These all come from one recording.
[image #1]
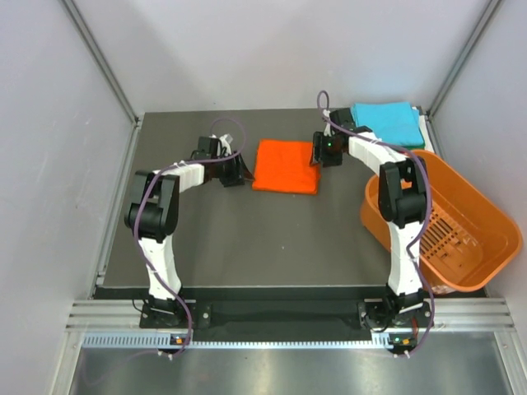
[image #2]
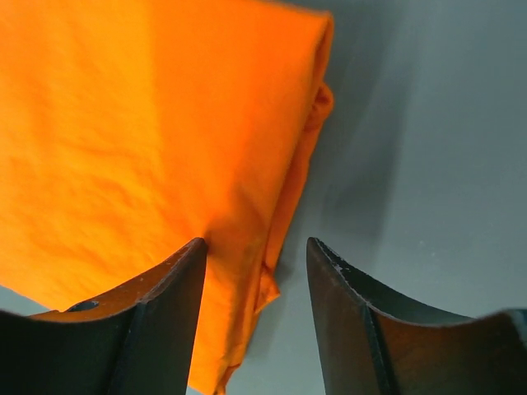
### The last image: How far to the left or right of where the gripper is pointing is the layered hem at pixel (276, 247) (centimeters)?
1.0 cm to the right.

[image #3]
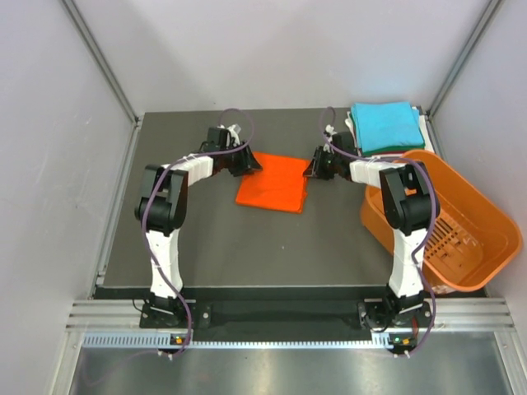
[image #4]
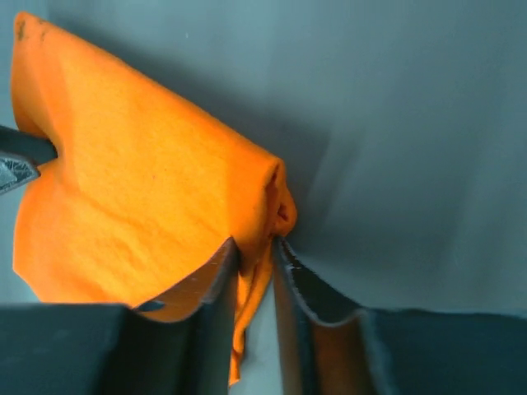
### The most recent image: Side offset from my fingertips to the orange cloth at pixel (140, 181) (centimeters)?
6.3 cm to the left.

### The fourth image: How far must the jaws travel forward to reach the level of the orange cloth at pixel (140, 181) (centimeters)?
4.0 cm.

